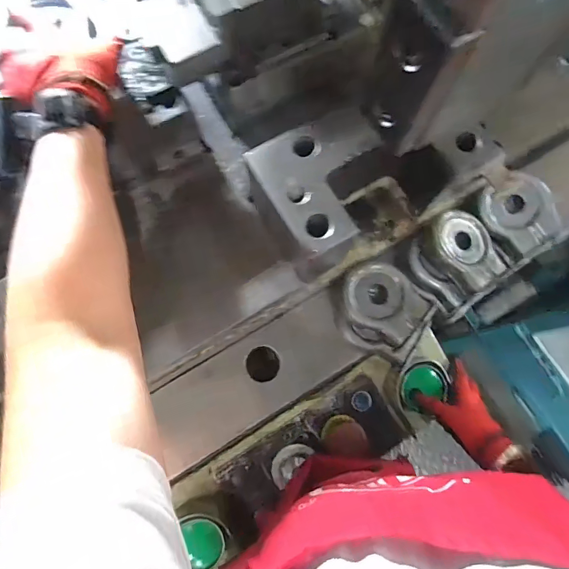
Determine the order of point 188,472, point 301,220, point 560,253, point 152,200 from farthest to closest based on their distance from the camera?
point 560,253 → point 188,472 → point 152,200 → point 301,220

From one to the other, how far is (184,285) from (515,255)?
1.558 feet

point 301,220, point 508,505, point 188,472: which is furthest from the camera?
point 188,472

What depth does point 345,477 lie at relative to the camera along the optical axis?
50.0 centimetres

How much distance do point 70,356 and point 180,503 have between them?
0.399m

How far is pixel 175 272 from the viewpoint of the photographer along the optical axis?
1.646ft

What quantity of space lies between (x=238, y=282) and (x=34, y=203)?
0.836ft

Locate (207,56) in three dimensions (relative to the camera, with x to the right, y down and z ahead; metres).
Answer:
(-0.088, -0.262, 0.457)

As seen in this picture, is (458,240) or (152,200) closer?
(152,200)

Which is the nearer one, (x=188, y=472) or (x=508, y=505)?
(x=508, y=505)

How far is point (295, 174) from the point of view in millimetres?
410

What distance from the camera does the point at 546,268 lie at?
5.163 feet

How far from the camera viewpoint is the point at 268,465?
0.571 meters

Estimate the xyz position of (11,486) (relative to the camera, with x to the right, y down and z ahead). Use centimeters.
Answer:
(-12.8, 9.4, 19.6)

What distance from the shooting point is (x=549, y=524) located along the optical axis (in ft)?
0.887

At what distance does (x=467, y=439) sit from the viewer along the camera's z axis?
0.510 metres

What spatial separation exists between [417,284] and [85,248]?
0.471 m

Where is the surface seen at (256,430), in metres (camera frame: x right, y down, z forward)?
(-0.039, 0.207, 0.581)

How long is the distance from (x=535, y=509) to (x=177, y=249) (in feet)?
1.408

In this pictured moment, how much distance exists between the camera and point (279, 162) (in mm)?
411

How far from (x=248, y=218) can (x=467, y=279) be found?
1.035ft

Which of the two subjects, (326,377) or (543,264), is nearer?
(326,377)

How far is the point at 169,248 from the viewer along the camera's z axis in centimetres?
50.2
